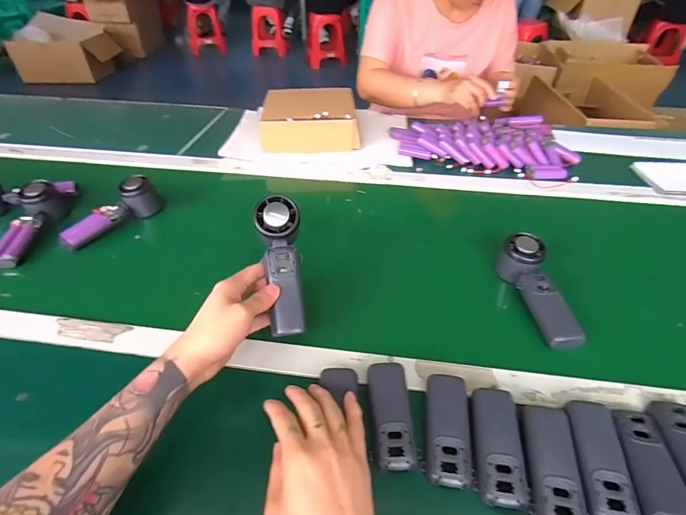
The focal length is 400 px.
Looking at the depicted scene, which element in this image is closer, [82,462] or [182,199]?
[82,462]

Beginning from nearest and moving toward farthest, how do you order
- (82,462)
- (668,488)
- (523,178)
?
(82,462)
(668,488)
(523,178)

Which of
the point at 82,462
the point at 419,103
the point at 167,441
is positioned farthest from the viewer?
the point at 419,103

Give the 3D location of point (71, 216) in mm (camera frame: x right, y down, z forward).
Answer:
(-472, -71, 697)

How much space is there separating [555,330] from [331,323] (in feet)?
1.145

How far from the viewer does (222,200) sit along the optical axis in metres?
0.842

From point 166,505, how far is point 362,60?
1046 millimetres

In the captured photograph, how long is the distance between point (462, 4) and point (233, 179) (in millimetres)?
714

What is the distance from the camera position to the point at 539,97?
1.192 meters

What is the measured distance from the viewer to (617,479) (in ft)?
1.150

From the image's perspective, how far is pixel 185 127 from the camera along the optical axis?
3.456 feet

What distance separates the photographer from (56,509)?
0.909ft

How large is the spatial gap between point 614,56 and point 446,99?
3.764ft

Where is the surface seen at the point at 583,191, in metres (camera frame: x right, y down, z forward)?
(0.449, -0.123, 0.748)

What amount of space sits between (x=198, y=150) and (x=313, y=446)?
2.751 feet

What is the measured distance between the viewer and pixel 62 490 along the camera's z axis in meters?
0.284

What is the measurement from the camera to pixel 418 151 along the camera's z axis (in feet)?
2.702

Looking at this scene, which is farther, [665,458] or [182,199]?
[182,199]

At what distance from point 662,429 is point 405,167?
1.889 ft

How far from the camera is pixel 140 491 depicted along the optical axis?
0.389 m

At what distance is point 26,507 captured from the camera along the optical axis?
0.880ft

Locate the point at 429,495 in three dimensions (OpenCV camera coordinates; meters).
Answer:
(0.079, 0.217, 0.364)

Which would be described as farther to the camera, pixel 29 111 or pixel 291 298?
pixel 29 111
